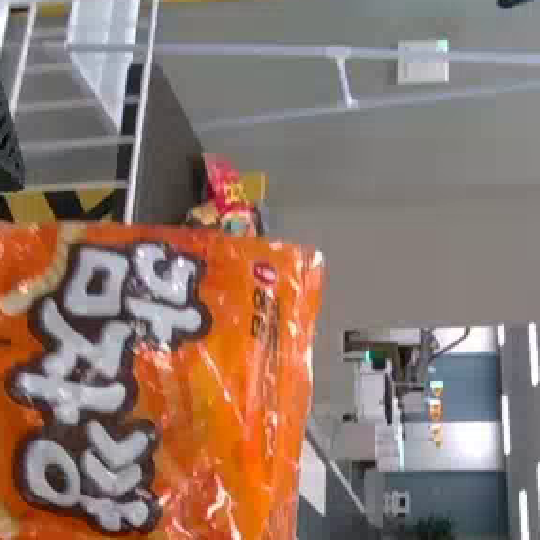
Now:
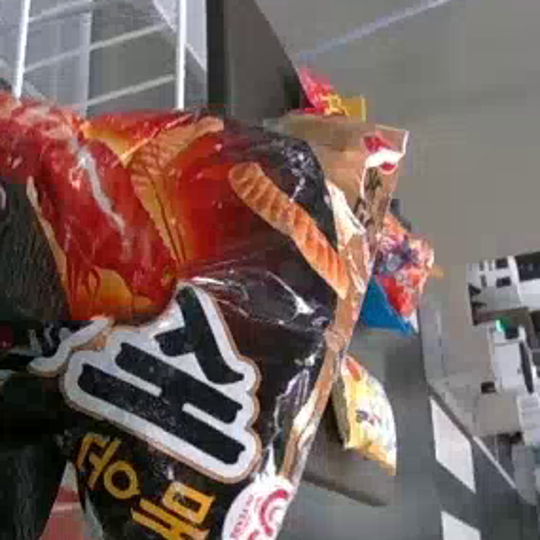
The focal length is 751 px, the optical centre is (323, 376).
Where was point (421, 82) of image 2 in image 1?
[321, 173]
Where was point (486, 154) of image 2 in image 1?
[372, 245]
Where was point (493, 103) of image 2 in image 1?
[384, 205]
